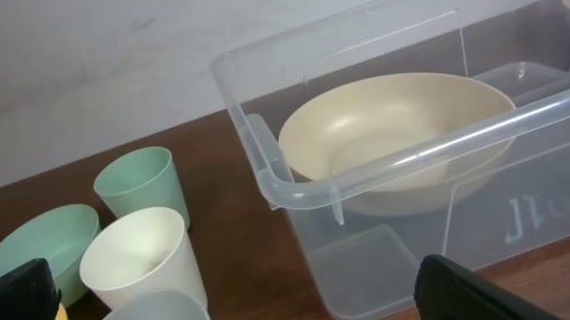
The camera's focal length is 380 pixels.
Please estimate the fingertips' distance from the teal bowl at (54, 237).
(1) 38.5 cm
(2) 9.7 cm
(3) 15.4 cm
(4) 24.3 cm
(1) 38.5 cm
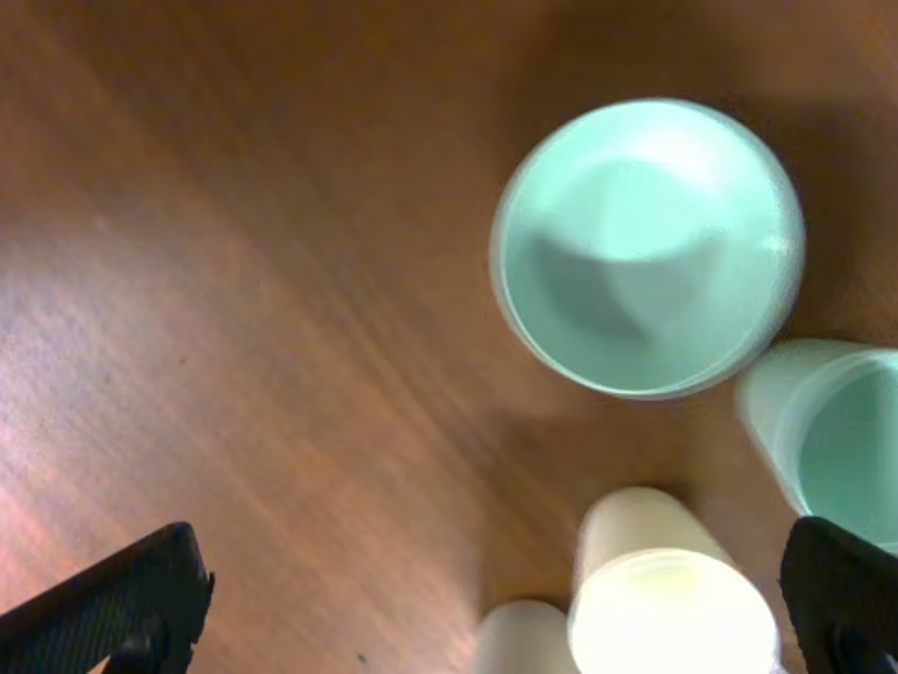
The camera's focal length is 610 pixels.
Please estimate the fingertips' distance from the green cup at (646, 234).
(1) 38.4 cm
(2) 12.8 cm
(3) 22.2 cm
(3) 22.2 cm
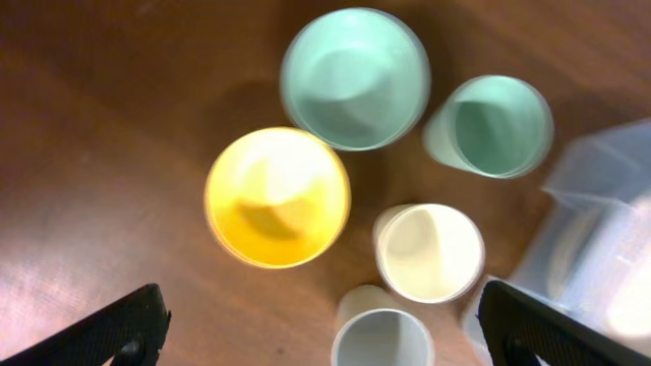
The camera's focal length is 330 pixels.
Please estimate the fingertips' distance from the yellow bowl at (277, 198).
(1) 24.0 cm
(2) 46.6 cm
(1) 24.0 cm
